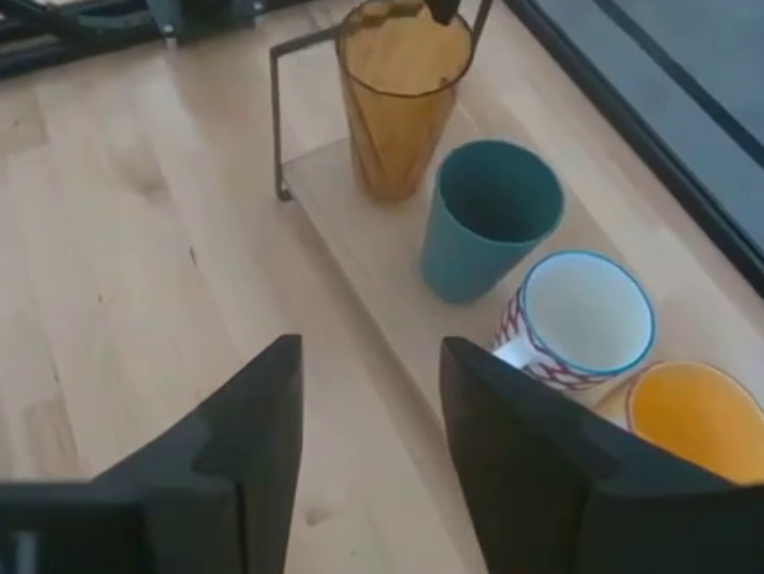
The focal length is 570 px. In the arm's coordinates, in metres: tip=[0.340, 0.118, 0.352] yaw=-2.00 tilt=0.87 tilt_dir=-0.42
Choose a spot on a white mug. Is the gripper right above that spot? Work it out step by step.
White mug: pixel (574, 337)
Spot straight below the gripper: (346, 531)
Gap right in the image ~ 0.137 m
Gap up in the image ~ 0.098 m
Image right, in the arm's axes = (cos(yaw), sin(yaw)) = (cos(-2.00), sin(-2.00)) = (-0.416, -0.909)
Image up, in the arm's axes = (-sin(yaw), cos(yaw)) = (0.909, -0.416)
Move = gap right * image right + gap up * image up = 0.137 * (-0.416, -0.909) + 0.098 * (0.909, -0.416) = (0.032, -0.165) m
Goal = tip + move = (0.340, 0.118) + (0.032, -0.165) = (0.372, -0.047) m
Length of the move = sqrt(0.032**2 + (-0.165)**2) = 0.168 m
Lined up (within 0.02 m)? 0.168 >= 0.02, so no
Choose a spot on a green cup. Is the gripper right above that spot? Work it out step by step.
Green cup: pixel (497, 208)
Spot straight below the gripper: (346, 531)
Gap right in the image ~ 0.113 m
Gap up in the image ~ 0.213 m
Image right, in the arm's axes = (cos(yaw), sin(yaw)) = (cos(-2.00), sin(-2.00)) = (-0.416, -0.909)
Image up, in the arm's axes = (-sin(yaw), cos(yaw)) = (0.909, -0.416)
Move = gap right * image right + gap up * image up = 0.113 * (-0.416, -0.909) + 0.213 * (0.909, -0.416) = (0.147, -0.191) m
Goal = tip + move = (0.340, 0.118) + (0.147, -0.191) = (0.487, -0.073) m
Length of the move = sqrt(0.147**2 + (-0.191)**2) = 0.241 m
Lined up (within 0.02 m)? 0.241 >= 0.02, so no
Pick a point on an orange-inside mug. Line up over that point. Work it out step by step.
Orange-inside mug: pixel (685, 407)
Spot straight below the gripper: (346, 531)
Gap right in the image ~ 0.220 m
Gap up in the image ~ 0.067 m
Image right, in the arm's axes = (cos(yaw), sin(yaw)) = (cos(-2.00), sin(-2.00)) = (-0.416, -0.909)
Image up, in the arm's axes = (-sin(yaw), cos(yaw)) = (0.909, -0.416)
Move = gap right * image right + gap up * image up = 0.220 * (-0.416, -0.909) + 0.067 * (0.909, -0.416) = (-0.031, -0.228) m
Goal = tip + move = (0.340, 0.118) + (-0.031, -0.228) = (0.309, -0.110) m
Length of the move = sqrt((-0.031)**2 + (-0.228)**2) = 0.230 m
Lined up to begin with (within 0.02 m)? 0.230 >= 0.02, so no
